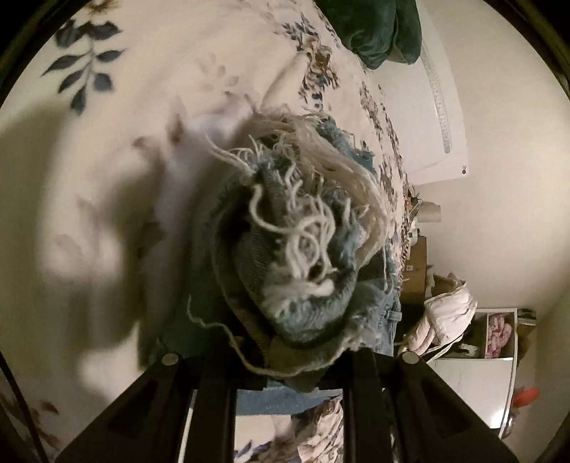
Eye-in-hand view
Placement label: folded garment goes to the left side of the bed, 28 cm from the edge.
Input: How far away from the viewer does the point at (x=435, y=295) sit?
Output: 150.8cm
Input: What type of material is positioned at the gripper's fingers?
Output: Frayed blue denim fabric
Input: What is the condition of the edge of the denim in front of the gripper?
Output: Frayed, with loose threads
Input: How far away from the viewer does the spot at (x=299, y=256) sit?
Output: 6.6cm
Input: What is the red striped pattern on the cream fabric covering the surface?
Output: The cream fabric does not have red stripes; it has a floral and leaf pattern.
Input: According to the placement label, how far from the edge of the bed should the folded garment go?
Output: The label states that the folded garment should go 28 cm from the edge.
